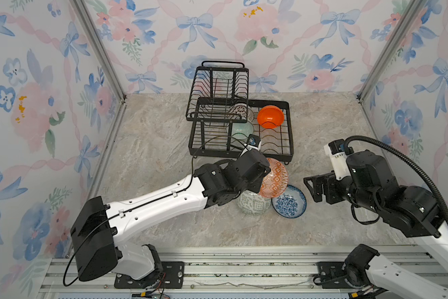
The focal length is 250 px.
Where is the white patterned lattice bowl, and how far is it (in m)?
(238, 114), 0.805 m
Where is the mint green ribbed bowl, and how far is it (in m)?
(241, 131), 1.064 m
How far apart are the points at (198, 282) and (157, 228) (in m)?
0.212
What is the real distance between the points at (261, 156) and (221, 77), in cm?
68.0
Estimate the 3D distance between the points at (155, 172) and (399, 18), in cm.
110.6
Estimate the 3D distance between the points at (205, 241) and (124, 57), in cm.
81.2
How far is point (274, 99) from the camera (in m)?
1.225
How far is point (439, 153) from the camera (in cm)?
82.2
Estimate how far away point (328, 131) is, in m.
1.106
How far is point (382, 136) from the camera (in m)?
1.129
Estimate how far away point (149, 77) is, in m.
1.184
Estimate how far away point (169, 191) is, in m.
0.484
